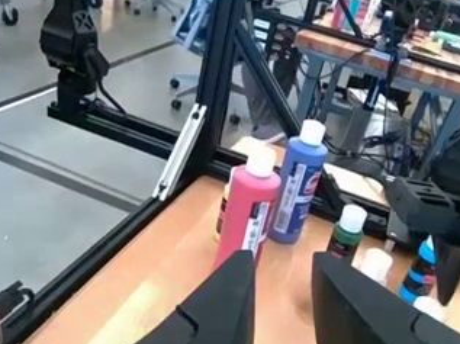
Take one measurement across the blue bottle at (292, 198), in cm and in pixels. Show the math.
True span ≈ 16.3 cm
Edge pixels: (281, 241), (315, 121)
Span in pixels = √((315 − 281)² + (241 − 121)²) = 125 px
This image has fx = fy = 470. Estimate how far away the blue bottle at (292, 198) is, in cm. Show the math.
Distance from the camera = focal length × true span ÷ span in pixels = 470 × 16.3 ÷ 125 = 61.3 cm
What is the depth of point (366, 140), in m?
2.947
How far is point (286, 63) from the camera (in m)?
2.026
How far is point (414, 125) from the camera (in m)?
2.869
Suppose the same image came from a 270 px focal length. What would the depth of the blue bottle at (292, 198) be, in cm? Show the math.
Distance from the camera = focal length × true span ÷ span in pixels = 270 × 16.3 ÷ 125 = 35.2 cm
